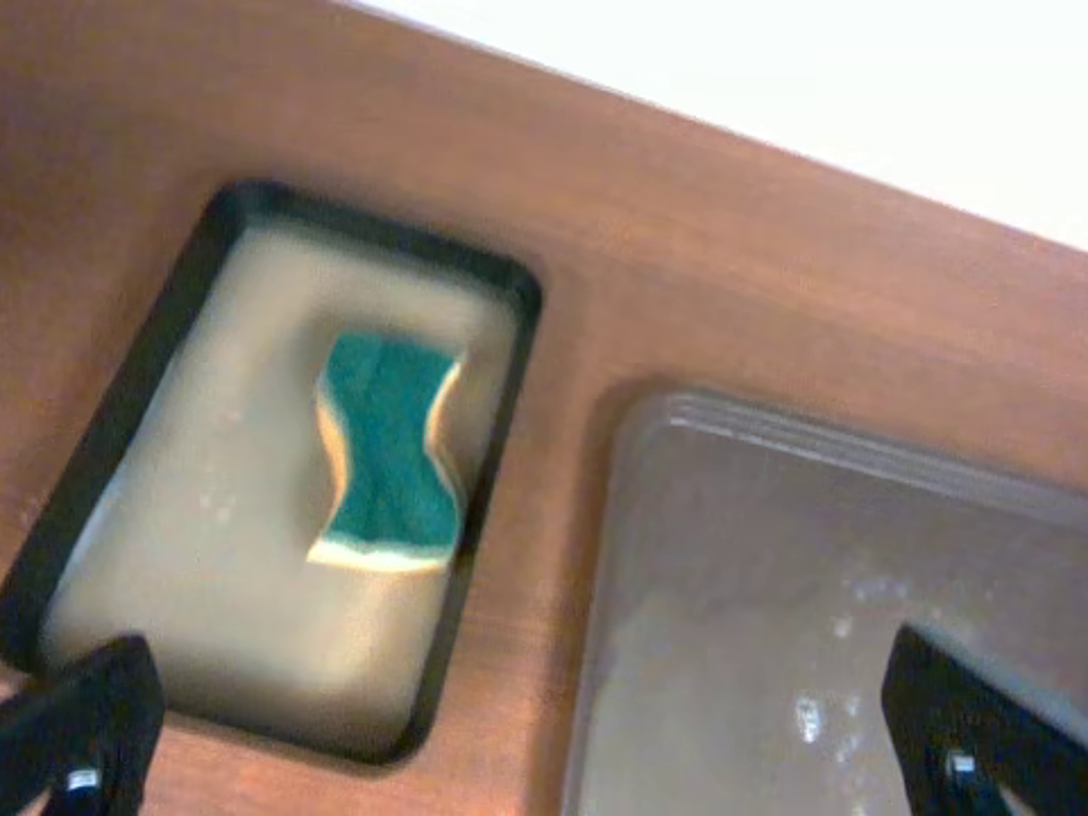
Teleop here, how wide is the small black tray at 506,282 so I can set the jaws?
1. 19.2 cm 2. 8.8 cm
1. 19.2 cm
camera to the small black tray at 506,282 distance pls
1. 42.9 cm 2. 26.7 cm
1. 42.9 cm
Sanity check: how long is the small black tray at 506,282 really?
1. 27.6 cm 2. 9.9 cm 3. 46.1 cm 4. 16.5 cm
1. 27.6 cm
